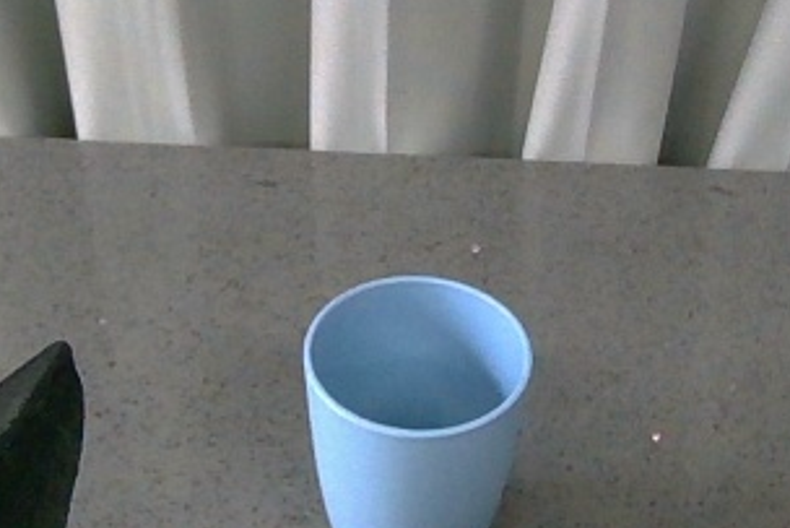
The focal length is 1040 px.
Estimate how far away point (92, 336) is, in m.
0.507
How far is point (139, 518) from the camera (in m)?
0.415
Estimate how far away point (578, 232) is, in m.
0.589
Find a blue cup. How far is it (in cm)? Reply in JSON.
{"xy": [417, 362], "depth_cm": 40.1}
